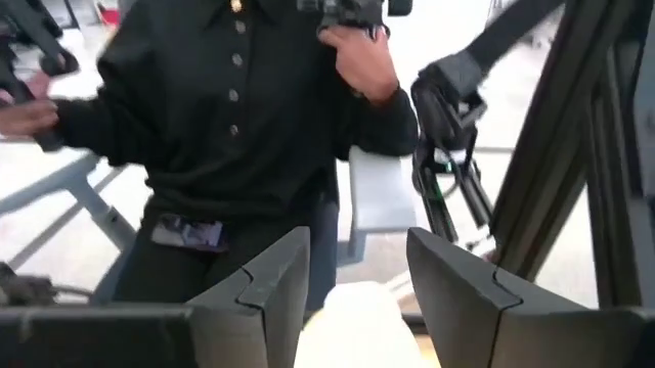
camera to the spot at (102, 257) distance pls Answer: ~1463 mm
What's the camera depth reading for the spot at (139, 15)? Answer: ~517 mm
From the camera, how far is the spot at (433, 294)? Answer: ~85 mm
